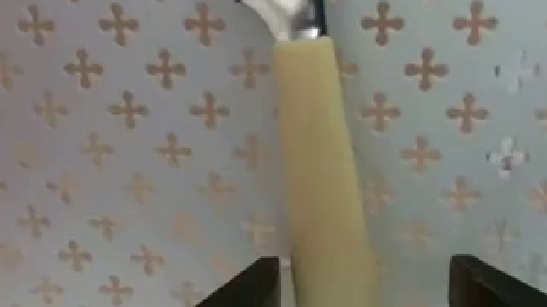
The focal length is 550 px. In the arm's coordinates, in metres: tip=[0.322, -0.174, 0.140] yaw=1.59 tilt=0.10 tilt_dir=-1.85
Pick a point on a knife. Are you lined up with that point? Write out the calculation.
Knife: pixel (317, 199)
Spot straight below the gripper: (363, 276)
Gap right in the image ~ -0.009 m
Gap up in the image ~ 0.016 m
Image right, in the arm's axes = (cos(yaw), sin(yaw)) = (cos(1.59), sin(1.59)) = (-0.019, 1.000)
Image up, in the arm's axes = (-sin(yaw), cos(yaw)) = (-1.000, -0.019)
Move = gap right * image right + gap up * image up = -0.009 * (-0.019, 1.000) + 0.016 * (-1.000, -0.019) = (-0.016, -0.009) m
Goal = tip + move = (0.322, -0.174) + (-0.016, -0.009) = (0.306, -0.183) m
Distance to move = sqrt((-0.016)**2 + (-0.009)**2) = 0.018 m
Lined up (within 0.02 m)? 0.018 < 0.02, so yes
